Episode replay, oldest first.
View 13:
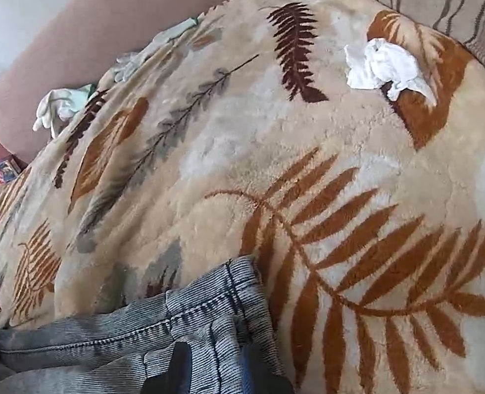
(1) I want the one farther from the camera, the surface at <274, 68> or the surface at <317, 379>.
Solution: surface at <274, 68>
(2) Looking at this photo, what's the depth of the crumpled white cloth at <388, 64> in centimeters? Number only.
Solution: 17.5
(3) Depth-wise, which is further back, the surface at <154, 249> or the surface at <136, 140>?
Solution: surface at <136, 140>
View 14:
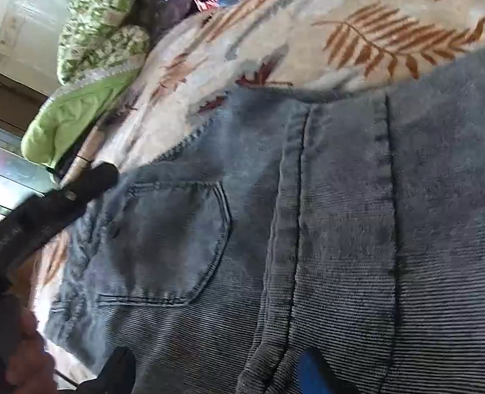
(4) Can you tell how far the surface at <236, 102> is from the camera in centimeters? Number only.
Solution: 24.1
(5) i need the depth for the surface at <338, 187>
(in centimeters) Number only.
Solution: 14.4
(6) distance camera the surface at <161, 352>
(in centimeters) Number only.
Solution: 17.0
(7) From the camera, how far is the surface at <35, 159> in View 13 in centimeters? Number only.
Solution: 55.9
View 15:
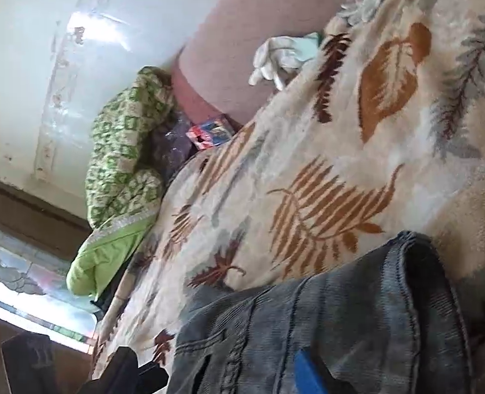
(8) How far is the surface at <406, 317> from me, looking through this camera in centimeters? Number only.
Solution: 11.3
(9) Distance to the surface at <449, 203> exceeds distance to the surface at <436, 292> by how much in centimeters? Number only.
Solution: 2.2
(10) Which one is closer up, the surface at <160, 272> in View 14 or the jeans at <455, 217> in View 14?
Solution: jeans at <455, 217> in View 14
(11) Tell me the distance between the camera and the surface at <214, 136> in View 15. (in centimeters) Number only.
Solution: 69.3
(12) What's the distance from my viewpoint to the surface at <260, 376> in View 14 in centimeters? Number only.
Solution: 11.7
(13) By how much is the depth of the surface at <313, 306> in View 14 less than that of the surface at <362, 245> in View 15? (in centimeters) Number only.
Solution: 7.4
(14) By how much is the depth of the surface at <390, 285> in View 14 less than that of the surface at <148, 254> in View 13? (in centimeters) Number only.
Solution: 11.8
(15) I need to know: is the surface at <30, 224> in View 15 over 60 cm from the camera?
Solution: yes
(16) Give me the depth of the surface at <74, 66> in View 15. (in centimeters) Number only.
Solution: 88.6
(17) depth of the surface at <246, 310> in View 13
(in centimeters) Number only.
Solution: 15.2
